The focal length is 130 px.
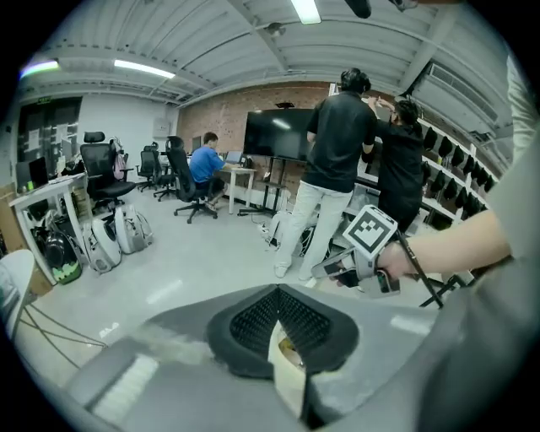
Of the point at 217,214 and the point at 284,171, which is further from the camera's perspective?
the point at 284,171

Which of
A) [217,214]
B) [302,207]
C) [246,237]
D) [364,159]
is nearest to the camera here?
[302,207]

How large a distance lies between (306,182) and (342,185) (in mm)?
235

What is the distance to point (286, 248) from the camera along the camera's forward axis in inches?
39.78

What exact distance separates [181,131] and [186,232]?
148.62 inches

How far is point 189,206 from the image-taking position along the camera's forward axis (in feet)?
5.734

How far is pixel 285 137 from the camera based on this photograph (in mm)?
1545

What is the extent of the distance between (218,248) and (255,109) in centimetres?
251.6

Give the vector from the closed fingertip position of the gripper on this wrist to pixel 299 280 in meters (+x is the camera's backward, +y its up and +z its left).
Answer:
(-0.943, -0.510, -0.237)

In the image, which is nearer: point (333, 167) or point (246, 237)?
point (333, 167)

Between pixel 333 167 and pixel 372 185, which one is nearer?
pixel 333 167

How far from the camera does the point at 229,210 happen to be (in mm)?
2203

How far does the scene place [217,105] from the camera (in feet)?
7.542

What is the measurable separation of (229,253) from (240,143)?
2182 mm

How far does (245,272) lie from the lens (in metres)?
1.015

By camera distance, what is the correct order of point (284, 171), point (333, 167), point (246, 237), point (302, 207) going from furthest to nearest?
point (284, 171)
point (246, 237)
point (302, 207)
point (333, 167)

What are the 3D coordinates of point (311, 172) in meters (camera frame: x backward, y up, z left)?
(-0.803, 0.299, -0.262)

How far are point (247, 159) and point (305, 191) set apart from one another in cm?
171.2

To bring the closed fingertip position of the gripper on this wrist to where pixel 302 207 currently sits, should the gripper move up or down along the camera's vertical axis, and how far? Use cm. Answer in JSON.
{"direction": "up", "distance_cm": 12.1}

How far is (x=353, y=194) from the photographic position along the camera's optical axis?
1.284 meters

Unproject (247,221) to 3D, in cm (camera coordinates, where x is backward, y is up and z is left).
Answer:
(-194.3, -6.5, 38.2)

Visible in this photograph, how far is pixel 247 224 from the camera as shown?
1831 millimetres

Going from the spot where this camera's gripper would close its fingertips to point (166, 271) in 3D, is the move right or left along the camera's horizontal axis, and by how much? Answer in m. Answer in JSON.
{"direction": "left", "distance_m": 0.866}

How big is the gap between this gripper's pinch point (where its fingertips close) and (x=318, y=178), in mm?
795

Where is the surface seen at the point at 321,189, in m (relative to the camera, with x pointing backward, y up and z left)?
(-0.802, 0.185, -0.327)

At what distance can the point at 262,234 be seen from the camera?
1627 millimetres

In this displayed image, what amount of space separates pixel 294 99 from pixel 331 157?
1.886 meters
